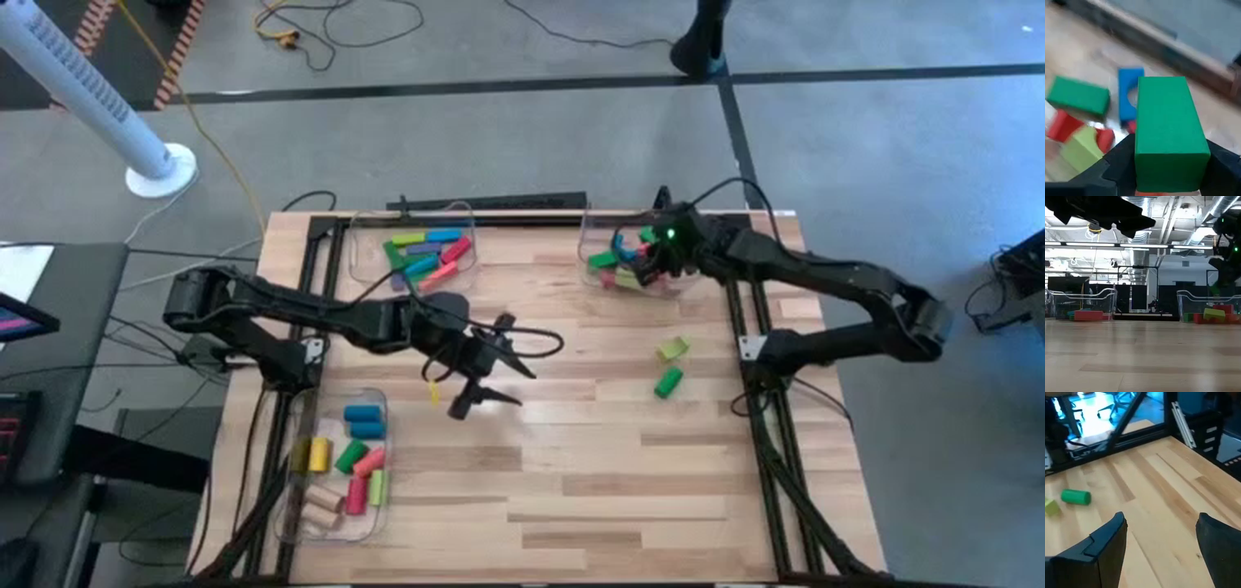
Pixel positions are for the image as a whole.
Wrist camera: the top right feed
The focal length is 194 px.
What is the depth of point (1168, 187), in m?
0.09
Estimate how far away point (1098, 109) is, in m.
0.20
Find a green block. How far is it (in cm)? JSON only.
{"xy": [1166, 129], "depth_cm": 8.5}
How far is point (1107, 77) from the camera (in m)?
0.25
